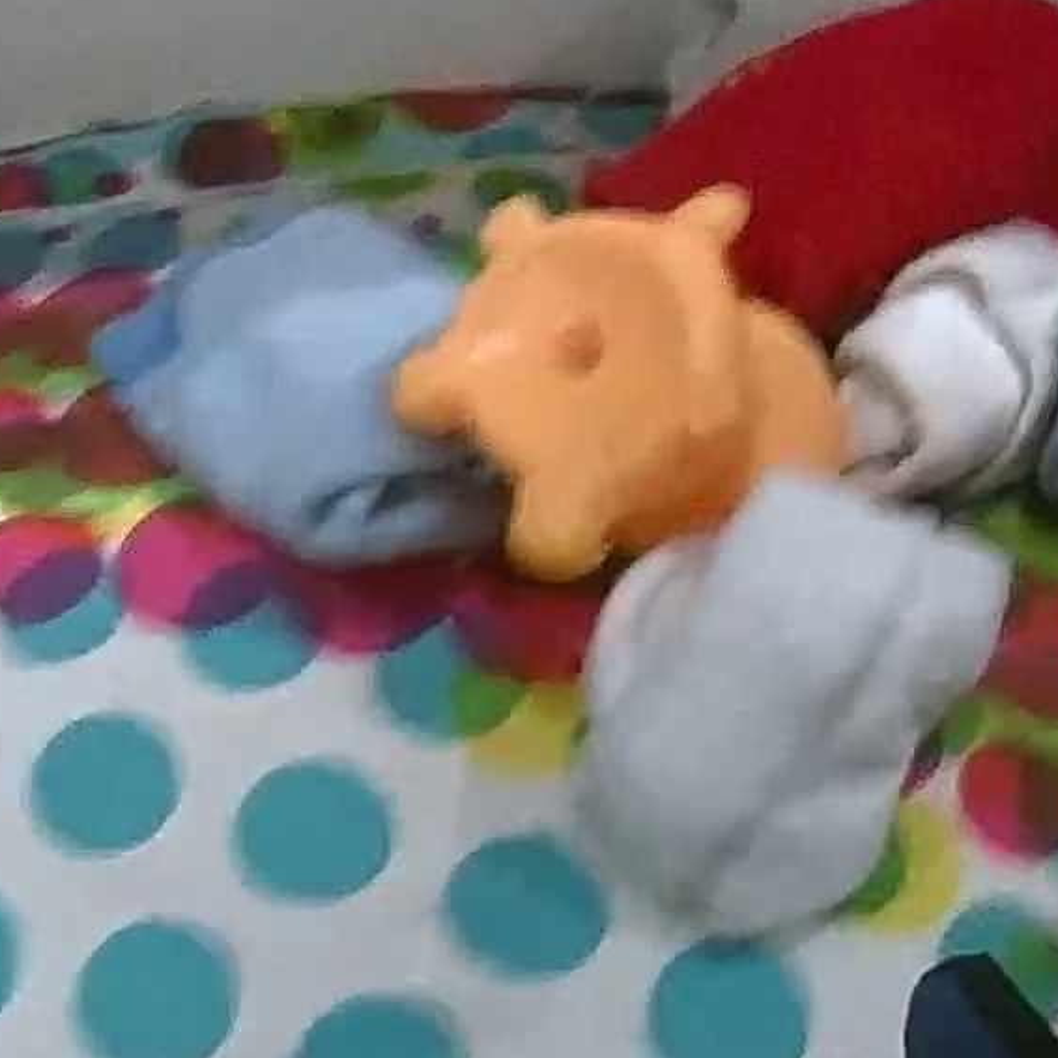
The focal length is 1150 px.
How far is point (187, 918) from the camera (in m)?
0.165
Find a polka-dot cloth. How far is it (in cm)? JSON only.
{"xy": [116, 802], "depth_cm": 17.6}
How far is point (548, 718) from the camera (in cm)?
18.5
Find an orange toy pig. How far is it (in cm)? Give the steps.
Location: (612, 382)
Endpoints: (448, 436), (758, 301)
Apparent span = √((758 − 448)² + (436 − 301)²) = 338 px
True span ≈ 4.8 cm
Depth = focal length × true span ÷ apparent span = 1150 × 4.8 ÷ 338 = 16.3 cm
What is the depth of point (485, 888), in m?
0.169
